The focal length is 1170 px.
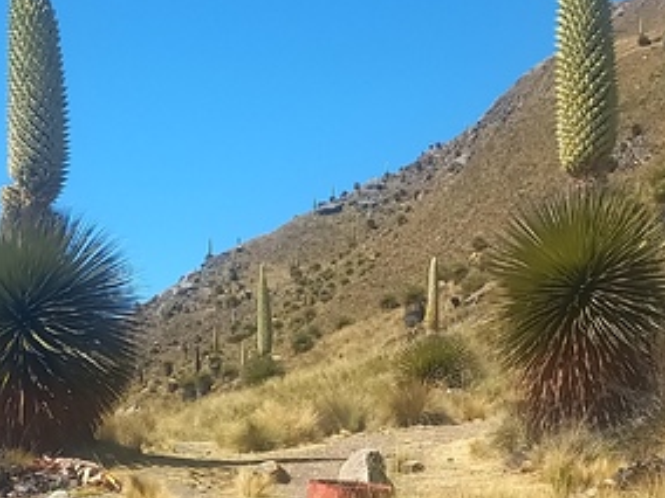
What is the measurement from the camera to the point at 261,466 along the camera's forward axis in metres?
16.1

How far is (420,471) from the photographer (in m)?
14.7

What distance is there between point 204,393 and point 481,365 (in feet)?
61.2

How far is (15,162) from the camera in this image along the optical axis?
53.2ft

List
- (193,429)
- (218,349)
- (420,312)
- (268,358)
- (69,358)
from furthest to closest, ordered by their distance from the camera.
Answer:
(218,349)
(420,312)
(268,358)
(193,429)
(69,358)

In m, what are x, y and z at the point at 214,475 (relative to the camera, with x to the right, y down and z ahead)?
(-1.58, 3.06, 15.71)

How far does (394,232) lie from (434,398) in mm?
44566

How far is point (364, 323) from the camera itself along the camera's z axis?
4881 centimetres

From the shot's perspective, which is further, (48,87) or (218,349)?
(218,349)

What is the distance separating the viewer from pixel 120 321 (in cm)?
1651

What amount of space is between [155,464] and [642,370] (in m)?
7.06

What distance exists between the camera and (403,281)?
180 feet

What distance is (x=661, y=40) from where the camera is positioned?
68.5 meters

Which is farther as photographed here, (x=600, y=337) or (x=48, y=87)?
(x=48, y=87)

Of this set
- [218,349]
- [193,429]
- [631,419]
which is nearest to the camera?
[631,419]

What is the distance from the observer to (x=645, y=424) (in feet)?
40.7

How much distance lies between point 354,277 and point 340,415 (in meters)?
39.9

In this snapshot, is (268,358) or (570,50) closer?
(570,50)

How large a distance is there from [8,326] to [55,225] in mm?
1605

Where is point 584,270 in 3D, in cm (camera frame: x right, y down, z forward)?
(282, 24, 1290)

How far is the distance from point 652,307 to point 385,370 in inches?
608

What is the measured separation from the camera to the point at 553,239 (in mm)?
13169

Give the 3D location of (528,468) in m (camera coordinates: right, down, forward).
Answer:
(2.19, 2.47, 12.88)
